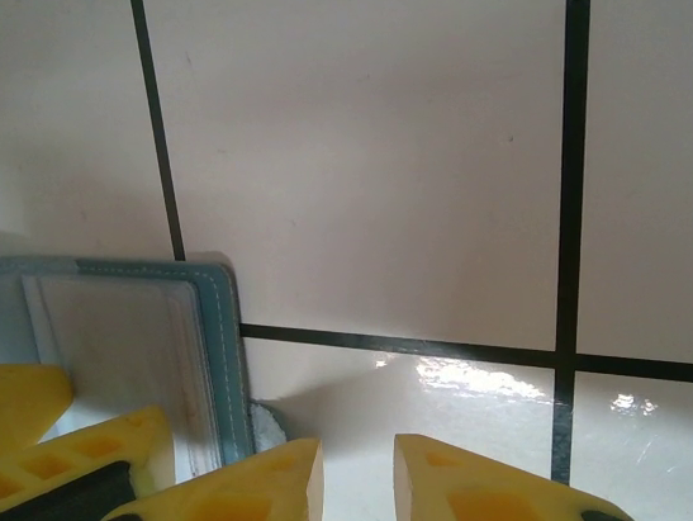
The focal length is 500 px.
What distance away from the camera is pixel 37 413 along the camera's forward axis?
15.4 centimetres

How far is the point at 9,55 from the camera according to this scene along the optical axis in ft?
0.484

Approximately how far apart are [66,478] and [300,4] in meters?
0.109

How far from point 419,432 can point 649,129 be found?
0.268 ft

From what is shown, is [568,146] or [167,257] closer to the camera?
[568,146]

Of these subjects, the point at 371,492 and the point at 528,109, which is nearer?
the point at 528,109

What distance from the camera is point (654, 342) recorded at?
0.096 meters

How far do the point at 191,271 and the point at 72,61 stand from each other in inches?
2.63

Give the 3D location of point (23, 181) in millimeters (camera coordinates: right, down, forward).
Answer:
(-103, -25, 159)

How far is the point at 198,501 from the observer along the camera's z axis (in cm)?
6.7

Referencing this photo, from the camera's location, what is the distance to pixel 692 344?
0.306 ft

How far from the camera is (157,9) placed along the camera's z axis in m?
0.123

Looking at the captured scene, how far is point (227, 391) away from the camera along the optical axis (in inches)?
5.45

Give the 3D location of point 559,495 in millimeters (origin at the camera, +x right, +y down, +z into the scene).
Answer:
(28, 31, 65)

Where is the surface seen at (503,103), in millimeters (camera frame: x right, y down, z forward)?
(30, -30, 97)

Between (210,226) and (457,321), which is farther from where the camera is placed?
(210,226)

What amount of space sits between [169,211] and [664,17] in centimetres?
11.8

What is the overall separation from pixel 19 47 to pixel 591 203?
0.158 metres

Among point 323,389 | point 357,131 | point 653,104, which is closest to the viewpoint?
point 653,104

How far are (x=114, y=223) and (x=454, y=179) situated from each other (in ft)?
0.329

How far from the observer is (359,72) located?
4.20 inches

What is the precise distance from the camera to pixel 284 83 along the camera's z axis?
11.4 centimetres

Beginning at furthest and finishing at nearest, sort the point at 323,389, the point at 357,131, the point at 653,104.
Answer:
1. the point at 323,389
2. the point at 357,131
3. the point at 653,104
